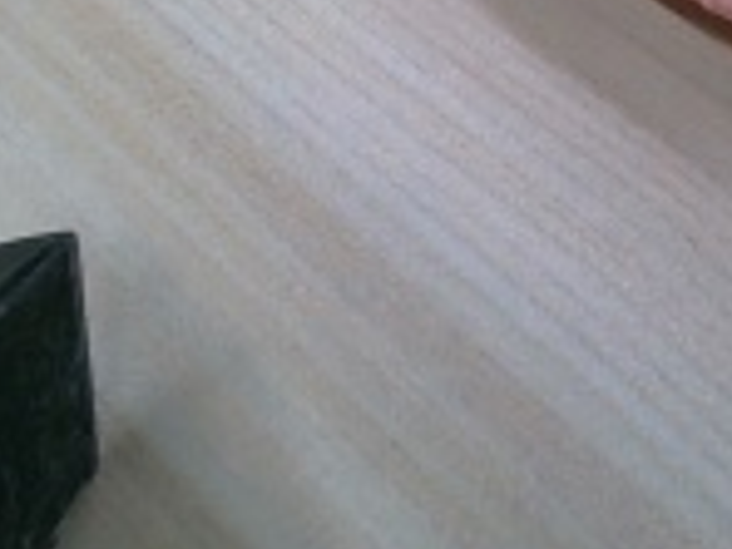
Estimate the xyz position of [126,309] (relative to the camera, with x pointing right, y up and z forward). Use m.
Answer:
(-0.023, -0.003, 0.109)

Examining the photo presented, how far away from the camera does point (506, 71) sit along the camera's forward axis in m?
0.116

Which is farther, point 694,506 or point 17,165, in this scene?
point 17,165

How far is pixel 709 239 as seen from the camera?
0.105 meters

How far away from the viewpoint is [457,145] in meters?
0.113

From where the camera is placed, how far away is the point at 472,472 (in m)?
0.099

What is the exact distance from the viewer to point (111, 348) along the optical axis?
0.355 ft

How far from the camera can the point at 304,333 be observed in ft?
0.349

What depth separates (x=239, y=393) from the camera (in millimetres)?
105

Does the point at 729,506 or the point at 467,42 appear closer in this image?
the point at 729,506

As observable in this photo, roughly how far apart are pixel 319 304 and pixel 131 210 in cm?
2.3

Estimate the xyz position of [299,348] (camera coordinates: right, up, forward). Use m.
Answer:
(-0.006, -0.007, 0.106)

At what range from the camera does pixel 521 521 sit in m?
0.097

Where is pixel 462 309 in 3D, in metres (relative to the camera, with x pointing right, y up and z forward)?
(0.010, -0.003, 0.106)

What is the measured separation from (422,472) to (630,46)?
2.03 inches

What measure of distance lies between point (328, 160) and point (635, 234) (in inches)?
1.29

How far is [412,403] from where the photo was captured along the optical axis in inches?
4.03

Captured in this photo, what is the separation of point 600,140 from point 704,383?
2.8 centimetres

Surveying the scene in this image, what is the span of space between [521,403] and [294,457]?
0.071ft

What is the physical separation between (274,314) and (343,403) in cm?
1.2

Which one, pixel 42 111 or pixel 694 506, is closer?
pixel 694 506
